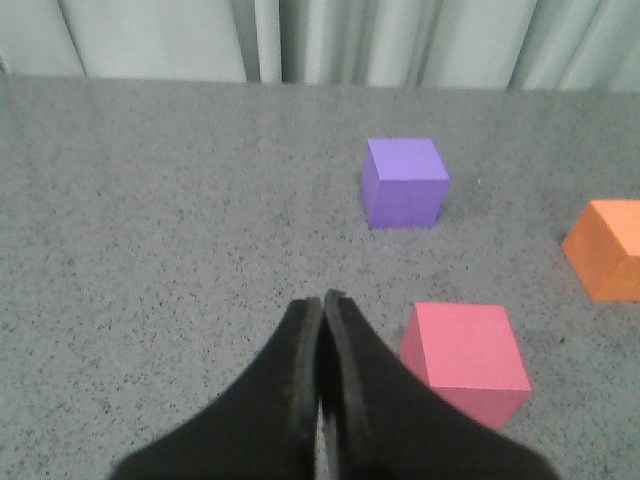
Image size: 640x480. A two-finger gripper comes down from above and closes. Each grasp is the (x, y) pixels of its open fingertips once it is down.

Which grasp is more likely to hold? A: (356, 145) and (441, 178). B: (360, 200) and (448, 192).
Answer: B

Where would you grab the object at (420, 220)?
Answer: [[357, 167], [446, 203]]

